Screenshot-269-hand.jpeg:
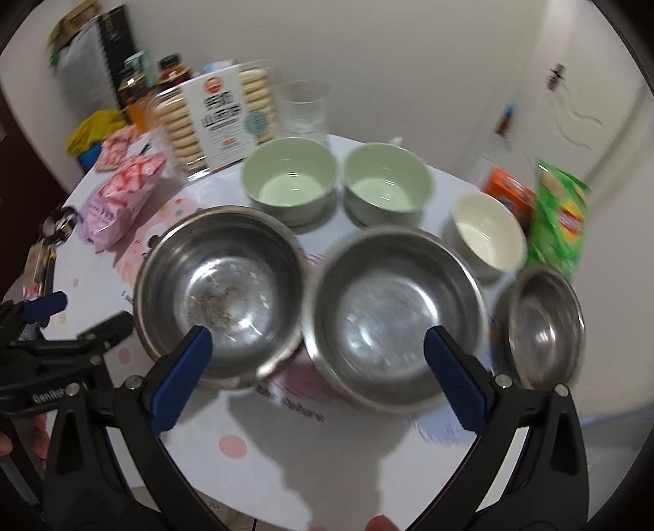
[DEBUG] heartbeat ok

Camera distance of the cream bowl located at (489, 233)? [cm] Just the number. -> 30.0
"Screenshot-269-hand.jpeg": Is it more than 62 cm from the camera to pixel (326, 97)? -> No
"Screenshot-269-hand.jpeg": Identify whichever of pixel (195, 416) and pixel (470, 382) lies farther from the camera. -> pixel (195, 416)
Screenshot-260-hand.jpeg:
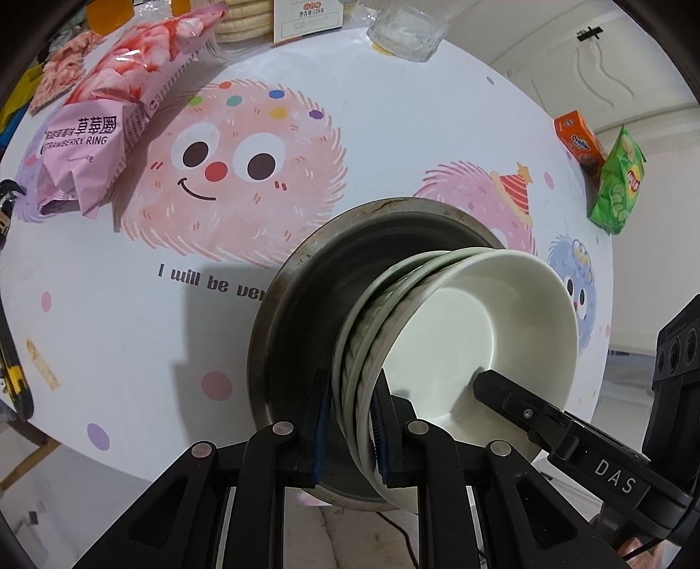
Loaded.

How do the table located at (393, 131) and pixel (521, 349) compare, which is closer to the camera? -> pixel (521, 349)
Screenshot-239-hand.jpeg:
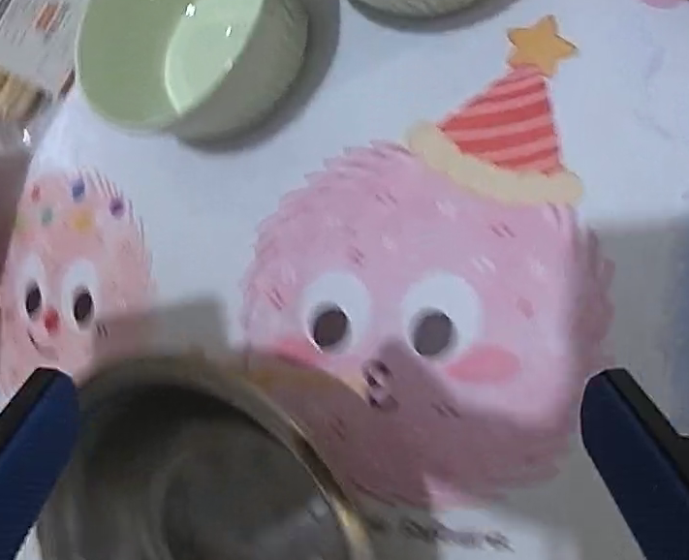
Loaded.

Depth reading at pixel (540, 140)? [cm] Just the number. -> 22.7
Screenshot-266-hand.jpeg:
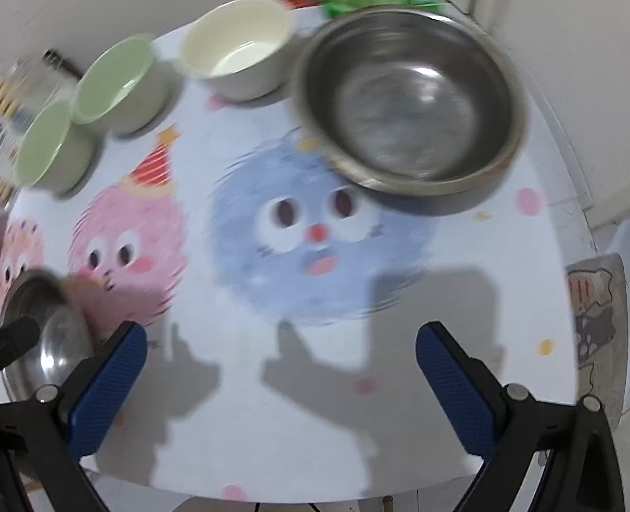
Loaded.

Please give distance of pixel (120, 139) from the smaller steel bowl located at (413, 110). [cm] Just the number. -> 31.3
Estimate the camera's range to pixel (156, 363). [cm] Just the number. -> 24.5
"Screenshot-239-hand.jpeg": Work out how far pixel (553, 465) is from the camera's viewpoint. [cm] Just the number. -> 21.7
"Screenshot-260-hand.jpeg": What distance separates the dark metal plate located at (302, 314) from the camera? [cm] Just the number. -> 12.5
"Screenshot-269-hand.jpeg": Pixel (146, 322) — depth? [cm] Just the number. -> 20.2
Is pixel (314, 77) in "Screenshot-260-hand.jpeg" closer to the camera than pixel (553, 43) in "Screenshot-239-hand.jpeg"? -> Yes
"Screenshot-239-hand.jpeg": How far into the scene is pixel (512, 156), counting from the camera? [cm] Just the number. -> 23.1
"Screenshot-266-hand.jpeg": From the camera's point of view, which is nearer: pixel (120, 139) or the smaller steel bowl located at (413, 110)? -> smaller steel bowl located at (413, 110)
